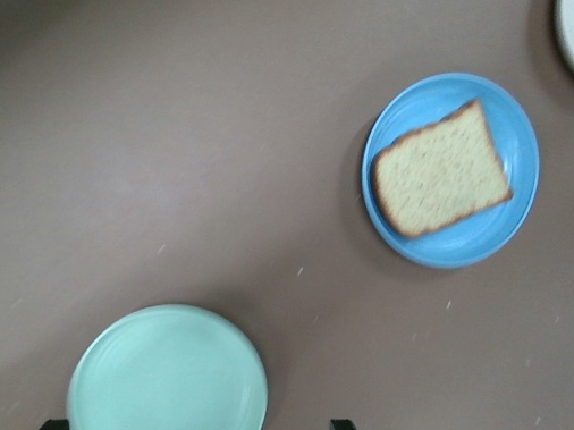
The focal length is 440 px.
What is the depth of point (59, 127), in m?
0.434
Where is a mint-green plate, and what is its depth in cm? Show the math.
Location: (169, 393)
Opposite edges: (68, 401), (267, 401)
Size in the image = 267 − 68 = 199 px
Physical size ≈ 20.4 cm
Depth = focal length × physical size ÷ size in the image = 440 × 20.4 ÷ 199 = 45.1 cm
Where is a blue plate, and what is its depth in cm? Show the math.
Location: (469, 241)
Opposite edges: (450, 74), (450, 267)
Size in the image = 267 − 74 = 193 px
Physical size ≈ 20.6 cm
Depth = focal length × physical size ÷ size in the image = 440 × 20.6 ÷ 193 = 47.0 cm
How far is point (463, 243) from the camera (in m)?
0.487
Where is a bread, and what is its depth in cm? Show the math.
Location: (438, 175)
Opposite edges: (376, 199), (494, 148)
Size in the image = √((494 − 376)² + (199 − 148)²) = 129 px
Physical size ≈ 14.1 cm
Depth = focal length × physical size ÷ size in the image = 440 × 14.1 ÷ 129 = 48.1 cm
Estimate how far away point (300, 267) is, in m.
0.479
